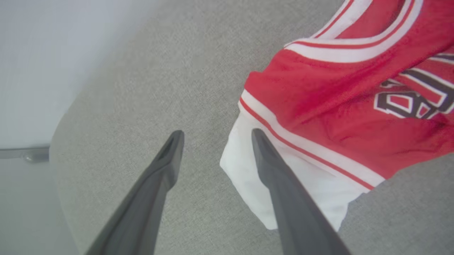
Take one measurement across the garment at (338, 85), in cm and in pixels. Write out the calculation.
Real span ≈ 14.4 cm
Edge pixels: (306, 38), (397, 171)
Span in pixels = √((397 − 306)² + (171 − 38)²) = 161 px
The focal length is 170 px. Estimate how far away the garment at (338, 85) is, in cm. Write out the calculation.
Depth = focal length × real span / span in pixels = 170 × 14.4 / 161 = 15.2 cm
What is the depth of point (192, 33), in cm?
23.3
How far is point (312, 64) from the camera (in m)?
0.15
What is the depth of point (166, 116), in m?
0.23
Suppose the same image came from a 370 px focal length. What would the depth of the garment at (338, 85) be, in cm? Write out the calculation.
Depth = focal length × real span / span in pixels = 370 × 14.4 / 161 = 33.1 cm
